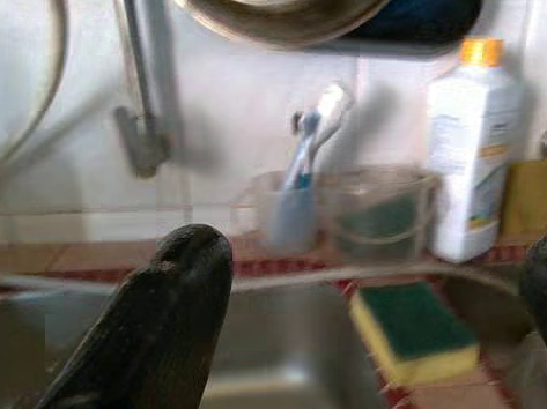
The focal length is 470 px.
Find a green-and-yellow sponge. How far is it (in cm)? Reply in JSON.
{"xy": [419, 343], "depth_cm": 34.7}
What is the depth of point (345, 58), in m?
0.493
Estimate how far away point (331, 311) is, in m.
0.470
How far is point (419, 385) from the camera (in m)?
0.337
